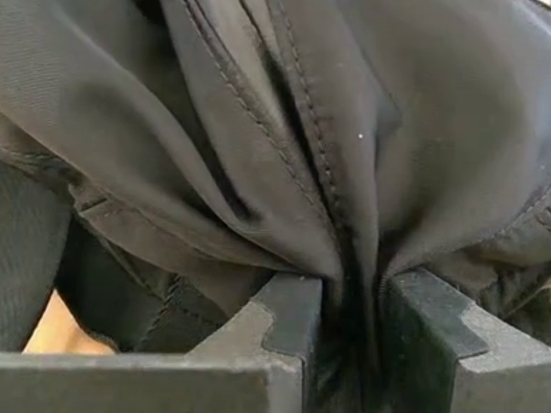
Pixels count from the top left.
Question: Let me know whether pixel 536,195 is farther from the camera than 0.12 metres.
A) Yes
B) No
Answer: B) No

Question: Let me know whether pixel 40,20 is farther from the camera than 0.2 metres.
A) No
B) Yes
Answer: A) No

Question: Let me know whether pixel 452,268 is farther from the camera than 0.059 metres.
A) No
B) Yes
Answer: B) Yes

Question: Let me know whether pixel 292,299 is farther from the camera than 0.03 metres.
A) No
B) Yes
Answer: B) Yes

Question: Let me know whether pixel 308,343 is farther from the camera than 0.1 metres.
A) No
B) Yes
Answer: A) No

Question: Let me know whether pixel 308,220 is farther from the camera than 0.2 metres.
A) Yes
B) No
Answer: B) No

